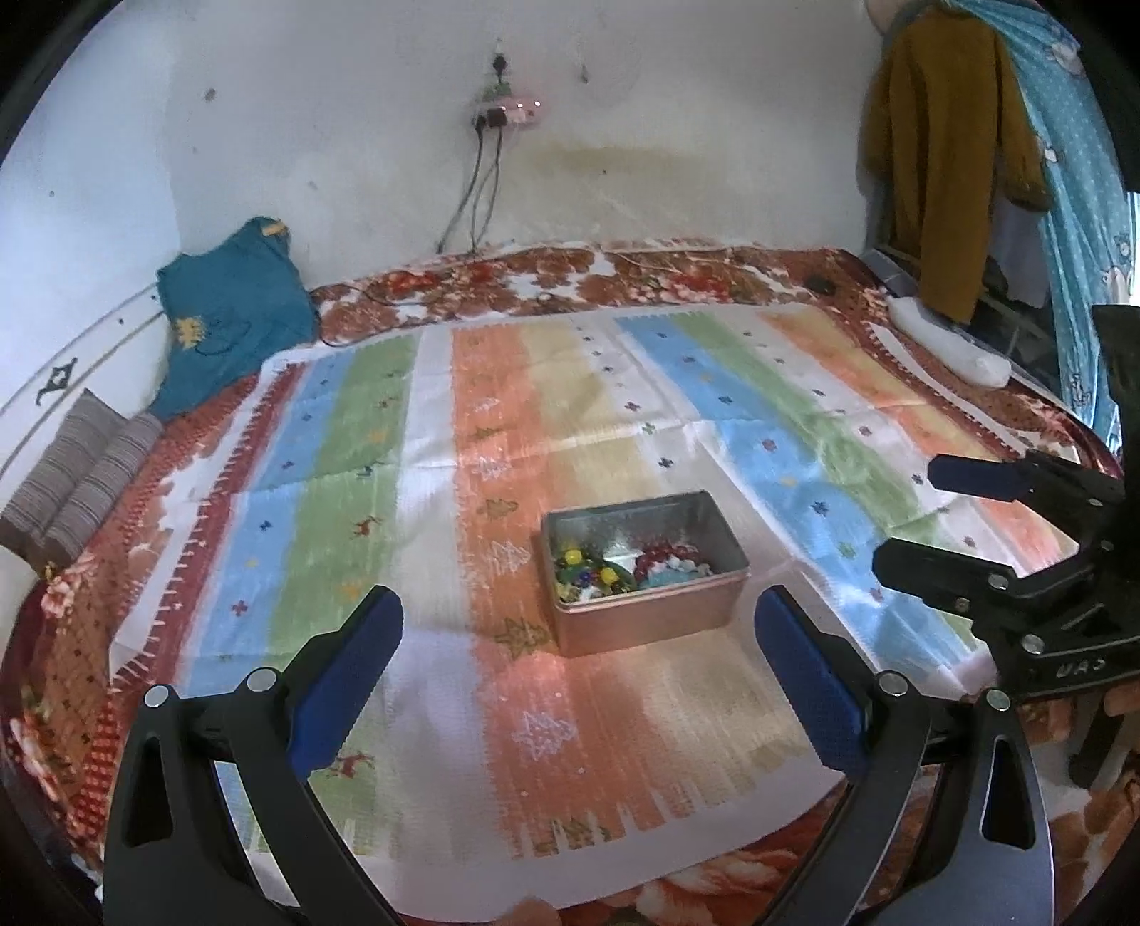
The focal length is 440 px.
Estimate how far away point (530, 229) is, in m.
1.000
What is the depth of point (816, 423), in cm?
54.9
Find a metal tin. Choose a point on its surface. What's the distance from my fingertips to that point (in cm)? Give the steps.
Where the fingertips would meet: pixel (577, 584), depth ≈ 13.1 cm
Metal tin: pixel (631, 618), depth ≈ 28.7 cm
Ahead = object depth - fingertip depth = 28.7 - 13.1 = 15.6 cm
Right of the fingertips ≈ 3.7 cm
Down from the fingertips ≈ 6.7 cm
Straight-line distance = sqrt(ahead^2 + right^2 + down^2) = sqrt(15.6^2 + 3.7^2 + 6.7^2) = 17.4 cm
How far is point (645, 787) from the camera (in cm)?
21.6
